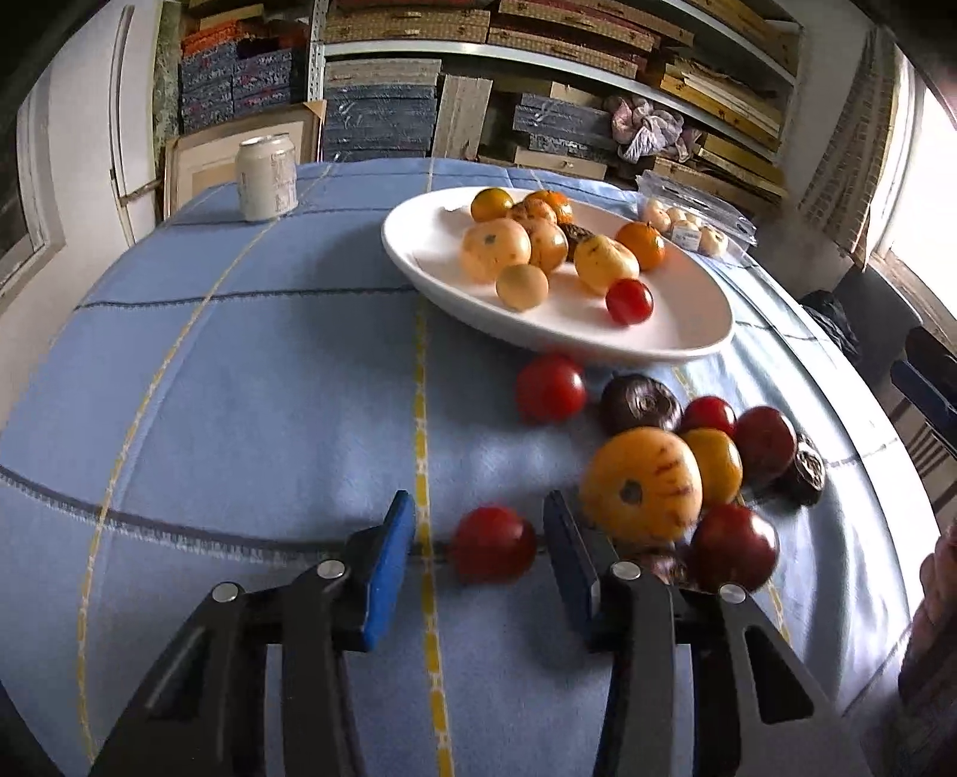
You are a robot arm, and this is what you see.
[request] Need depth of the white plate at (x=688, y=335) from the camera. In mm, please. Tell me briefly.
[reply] The white plate at (x=688, y=335) is at a depth of 216 mm.
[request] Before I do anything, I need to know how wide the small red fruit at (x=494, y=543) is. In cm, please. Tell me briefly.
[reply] The width of the small red fruit at (x=494, y=543) is 3 cm.
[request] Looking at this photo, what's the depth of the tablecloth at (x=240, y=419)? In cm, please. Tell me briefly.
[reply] The tablecloth at (x=240, y=419) sits 14 cm from the camera.
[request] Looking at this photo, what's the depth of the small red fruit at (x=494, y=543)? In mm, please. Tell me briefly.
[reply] The small red fruit at (x=494, y=543) appears at a camera distance of 105 mm.
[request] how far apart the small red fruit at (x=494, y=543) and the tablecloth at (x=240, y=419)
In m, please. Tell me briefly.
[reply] The small red fruit at (x=494, y=543) and the tablecloth at (x=240, y=419) are 0.13 m apart.
